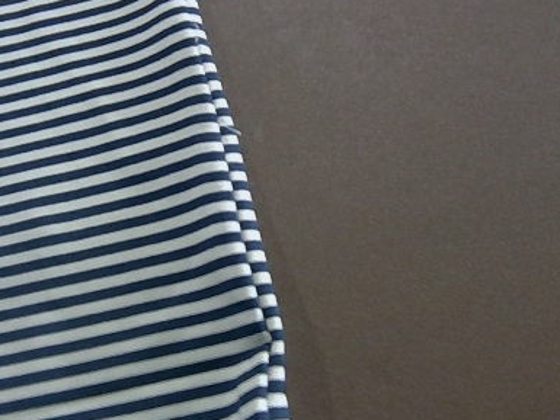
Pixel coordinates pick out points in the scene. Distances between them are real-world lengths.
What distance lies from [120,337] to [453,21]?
13.7 centimetres

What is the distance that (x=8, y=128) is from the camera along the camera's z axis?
0.21 m

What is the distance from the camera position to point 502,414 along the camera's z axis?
0.17 meters

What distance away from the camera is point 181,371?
0.18 metres

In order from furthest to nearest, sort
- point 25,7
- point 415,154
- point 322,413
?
point 25,7 > point 415,154 > point 322,413

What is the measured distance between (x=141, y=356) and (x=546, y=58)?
145 mm

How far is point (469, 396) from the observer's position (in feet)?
0.56

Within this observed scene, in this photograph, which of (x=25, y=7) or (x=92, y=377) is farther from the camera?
(x=25, y=7)

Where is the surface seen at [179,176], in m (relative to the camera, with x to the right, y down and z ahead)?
(-0.029, -0.010, 0.195)

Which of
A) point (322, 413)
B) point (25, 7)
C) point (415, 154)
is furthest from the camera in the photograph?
point (25, 7)

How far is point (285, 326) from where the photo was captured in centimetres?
18.1

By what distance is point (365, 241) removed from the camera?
18.8 centimetres

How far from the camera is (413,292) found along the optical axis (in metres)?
0.18

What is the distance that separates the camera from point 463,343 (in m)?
0.18

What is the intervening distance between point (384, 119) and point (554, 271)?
62 millimetres

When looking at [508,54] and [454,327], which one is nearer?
[454,327]

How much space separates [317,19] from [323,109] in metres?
0.03

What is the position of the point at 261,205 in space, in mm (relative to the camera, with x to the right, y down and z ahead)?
(-6, -1, 194)

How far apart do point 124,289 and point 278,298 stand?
4.3 centimetres

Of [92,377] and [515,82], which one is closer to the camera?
[92,377]

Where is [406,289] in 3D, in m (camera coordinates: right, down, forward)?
(0.034, 0.021, 0.183)

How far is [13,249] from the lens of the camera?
193 mm

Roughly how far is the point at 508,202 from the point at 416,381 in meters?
0.06
